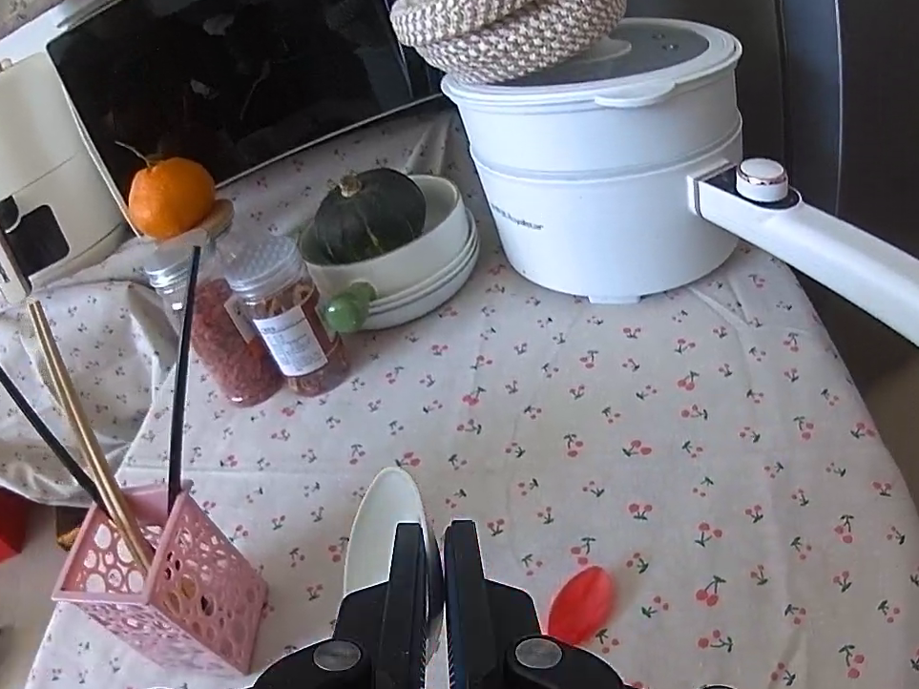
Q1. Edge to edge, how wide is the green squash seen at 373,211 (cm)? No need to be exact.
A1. Best guess: 10cm.

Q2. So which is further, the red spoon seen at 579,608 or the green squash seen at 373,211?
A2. The green squash sits farther back.

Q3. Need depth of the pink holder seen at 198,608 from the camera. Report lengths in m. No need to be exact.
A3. Close to 0.28m.

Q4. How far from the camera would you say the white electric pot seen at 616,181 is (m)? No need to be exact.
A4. Approximately 0.36m.

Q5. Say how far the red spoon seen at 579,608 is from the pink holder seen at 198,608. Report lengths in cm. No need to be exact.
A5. It comes to 20cm.

